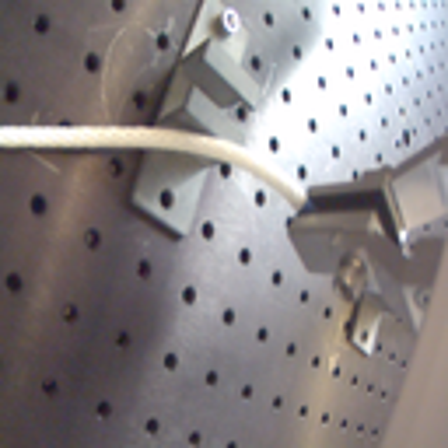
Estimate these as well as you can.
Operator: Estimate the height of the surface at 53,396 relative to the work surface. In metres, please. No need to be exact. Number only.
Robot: 0.00
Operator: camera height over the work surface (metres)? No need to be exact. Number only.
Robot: 0.15
